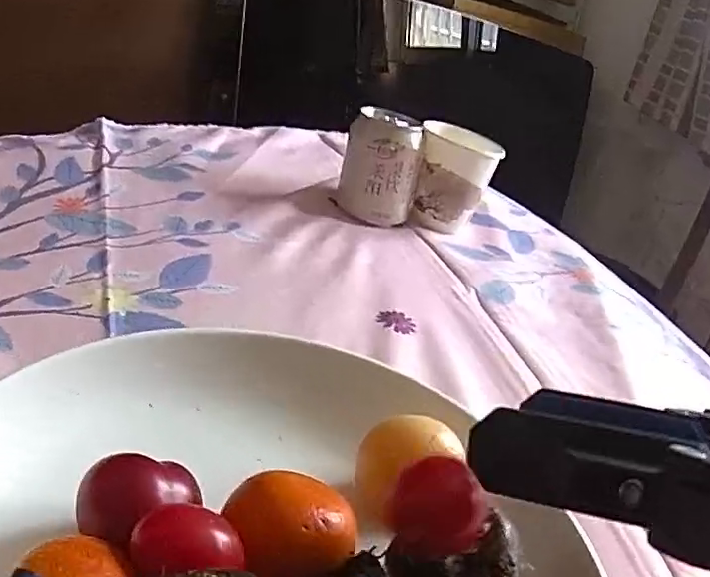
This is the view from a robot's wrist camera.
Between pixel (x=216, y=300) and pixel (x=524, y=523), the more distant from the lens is pixel (x=216, y=300).
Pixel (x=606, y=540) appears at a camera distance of 0.267 metres.
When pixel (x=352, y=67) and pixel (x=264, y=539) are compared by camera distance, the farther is pixel (x=352, y=67).
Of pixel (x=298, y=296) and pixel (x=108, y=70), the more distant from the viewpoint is pixel (x=108, y=70).
